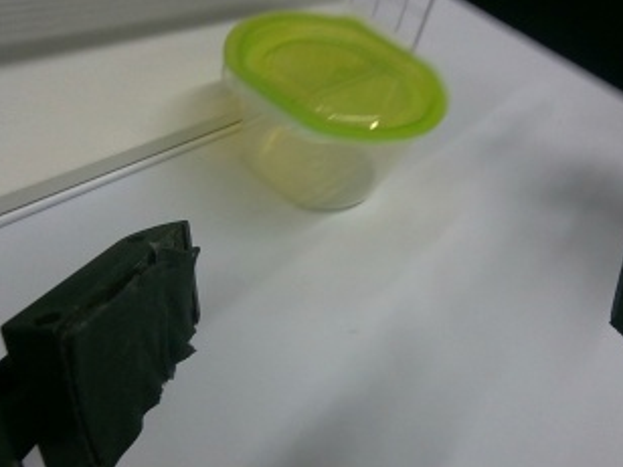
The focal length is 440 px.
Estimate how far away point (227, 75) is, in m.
0.185
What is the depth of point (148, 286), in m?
0.070
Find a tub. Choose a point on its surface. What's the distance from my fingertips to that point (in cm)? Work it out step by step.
Where the fingertips would meet: pixel (401, 255), depth ~ 11.4 cm
Tub: pixel (334, 94), depth ~ 21.3 cm
Forward = object depth - fingertip depth = 21.3 - 11.4 = 9.9 cm
Right of the fingertips ~ -2.4 cm
Down from the fingertips ~ -7.2 cm
Total distance = sqrt(forward**2 + right**2 + down**2) = sqrt(9.9**2 + (-2.4)**2 + (-7.2)**2) = 12.5 cm
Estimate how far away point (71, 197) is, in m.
0.189
